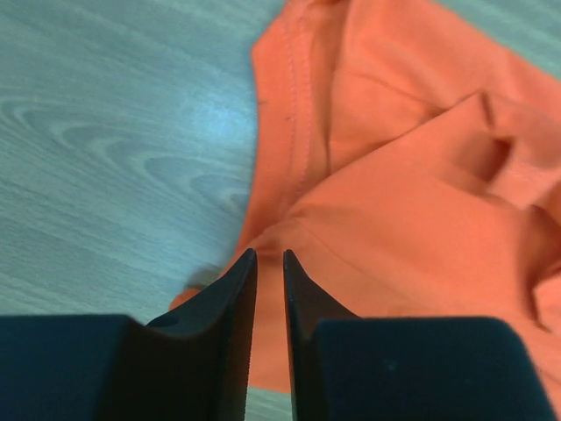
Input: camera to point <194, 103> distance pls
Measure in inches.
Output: ~7.1 inches.
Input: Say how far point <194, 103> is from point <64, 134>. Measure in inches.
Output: ~2.8 inches.
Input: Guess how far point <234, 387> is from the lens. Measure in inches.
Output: ~3.2 inches.
